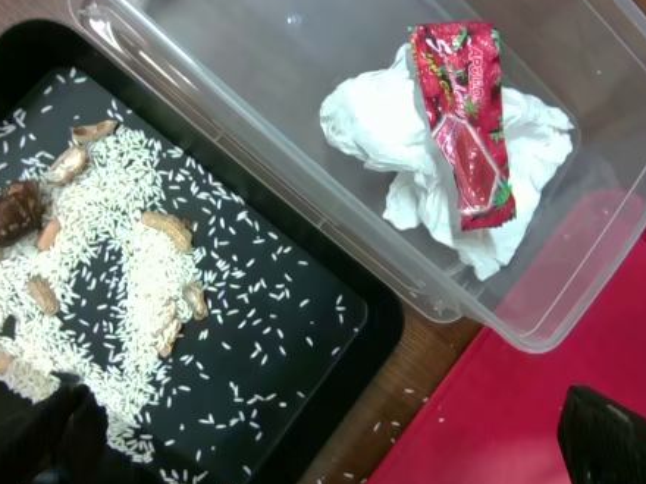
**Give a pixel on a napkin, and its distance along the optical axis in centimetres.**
[405, 144], 28.4 cm

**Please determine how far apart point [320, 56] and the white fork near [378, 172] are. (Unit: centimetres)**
not found

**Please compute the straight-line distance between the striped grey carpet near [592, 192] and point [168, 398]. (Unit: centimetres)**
can't see any striped grey carpet

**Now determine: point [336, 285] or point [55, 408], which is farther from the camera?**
point [336, 285]

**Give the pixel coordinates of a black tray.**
[354, 314]

